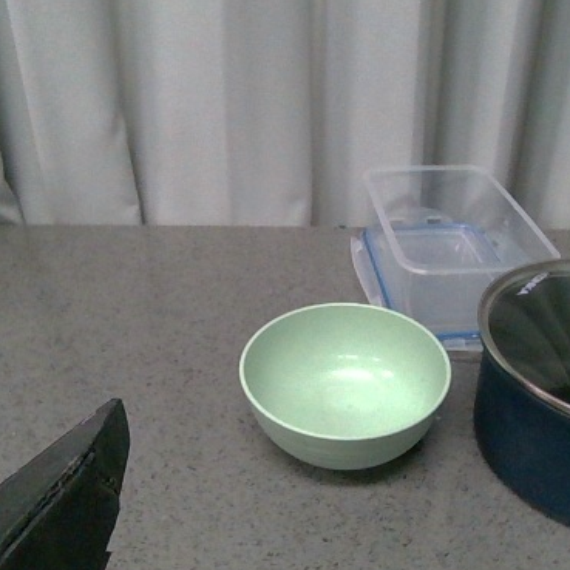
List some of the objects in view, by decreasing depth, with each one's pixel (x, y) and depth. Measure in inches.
- clear plastic container: [434, 238], 27.2 in
- light green bowl: [335, 385], 17.9 in

